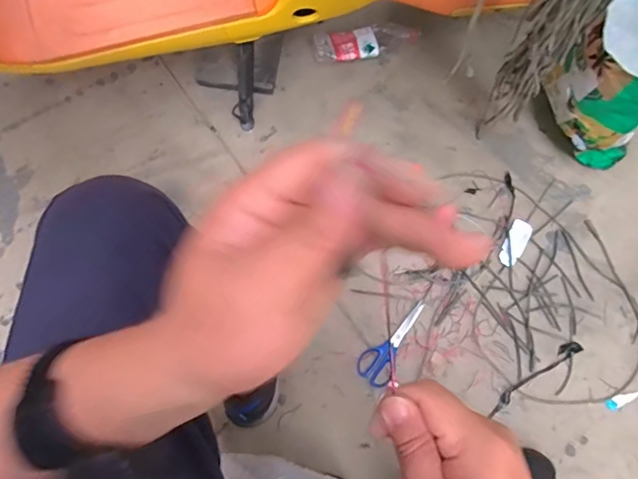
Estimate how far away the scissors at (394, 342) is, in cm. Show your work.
Opposite edges: (419, 301), (379, 388)
Physical size across the view ≈ 16.5 cm
Size in pixels = √((419 − 379)² + (388 − 301)²) = 96 px
Focal length ≈ 460 px
Distance = focal length × physical size / size in pixels = 460 × 16.5 / 96 = 79.1 cm
